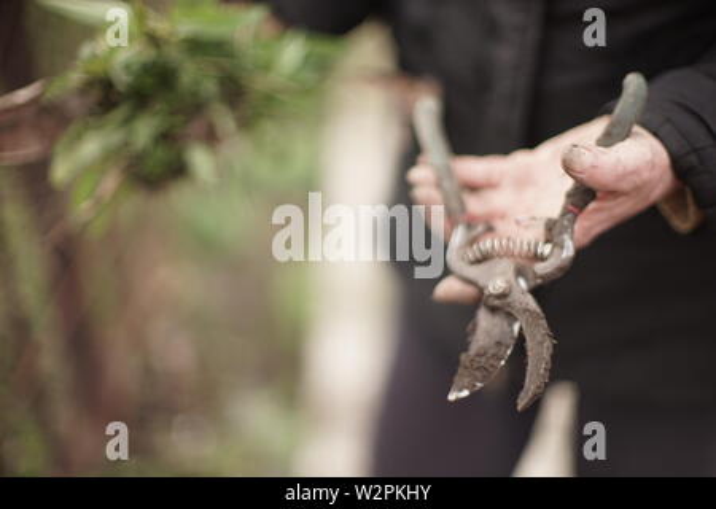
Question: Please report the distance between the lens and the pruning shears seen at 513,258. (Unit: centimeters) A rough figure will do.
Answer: 64

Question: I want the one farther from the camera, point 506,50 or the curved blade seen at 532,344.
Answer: point 506,50

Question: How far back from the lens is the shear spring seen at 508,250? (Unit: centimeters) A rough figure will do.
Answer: 64

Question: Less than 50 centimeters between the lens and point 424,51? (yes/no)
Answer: No.

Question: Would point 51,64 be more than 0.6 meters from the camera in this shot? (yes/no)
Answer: Yes.

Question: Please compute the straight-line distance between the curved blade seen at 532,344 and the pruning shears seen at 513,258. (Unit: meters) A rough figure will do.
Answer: 0.05

